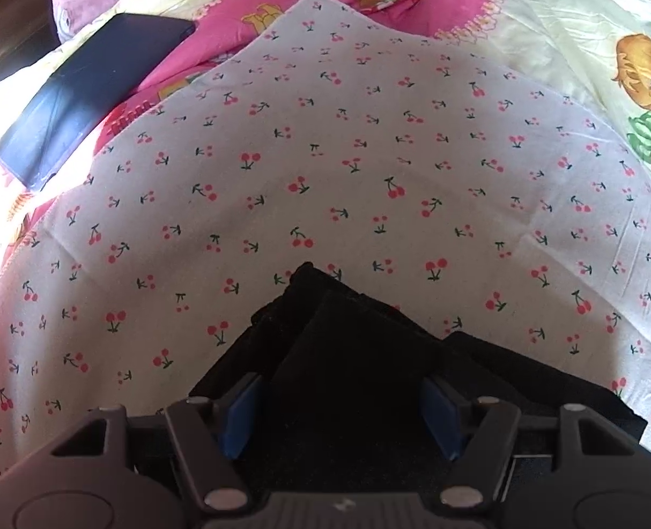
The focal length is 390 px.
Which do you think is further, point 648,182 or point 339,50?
point 339,50

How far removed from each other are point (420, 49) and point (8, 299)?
1.443 feet

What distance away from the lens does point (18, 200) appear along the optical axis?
0.987 feet

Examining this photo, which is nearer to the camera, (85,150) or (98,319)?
(98,319)

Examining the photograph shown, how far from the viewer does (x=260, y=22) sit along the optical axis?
37.1 cm

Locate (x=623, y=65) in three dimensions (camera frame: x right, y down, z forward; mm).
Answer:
(400, -282, 381)

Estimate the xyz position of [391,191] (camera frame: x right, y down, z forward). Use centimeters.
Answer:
(4.7, -5.3, 28.2)

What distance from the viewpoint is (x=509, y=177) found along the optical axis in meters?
0.285

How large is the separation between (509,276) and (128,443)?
242 millimetres

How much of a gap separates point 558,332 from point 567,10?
0.535 m

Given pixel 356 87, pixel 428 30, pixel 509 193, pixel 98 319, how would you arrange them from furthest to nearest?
pixel 428 30, pixel 356 87, pixel 509 193, pixel 98 319

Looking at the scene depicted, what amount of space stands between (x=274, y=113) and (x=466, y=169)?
0.157 m

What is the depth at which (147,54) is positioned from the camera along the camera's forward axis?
35.3 centimetres

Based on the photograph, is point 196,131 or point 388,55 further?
point 388,55

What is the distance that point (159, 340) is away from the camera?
0.250m

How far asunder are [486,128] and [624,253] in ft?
0.515

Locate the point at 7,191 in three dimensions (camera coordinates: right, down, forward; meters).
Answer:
(-0.327, -0.080, 0.308)

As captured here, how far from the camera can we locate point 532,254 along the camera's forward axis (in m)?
0.253

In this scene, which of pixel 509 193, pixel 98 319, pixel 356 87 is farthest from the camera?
pixel 356 87

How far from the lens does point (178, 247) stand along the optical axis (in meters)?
0.261

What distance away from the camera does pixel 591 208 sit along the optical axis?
0.267 m

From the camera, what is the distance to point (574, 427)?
6.8 cm

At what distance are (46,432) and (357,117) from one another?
0.346m
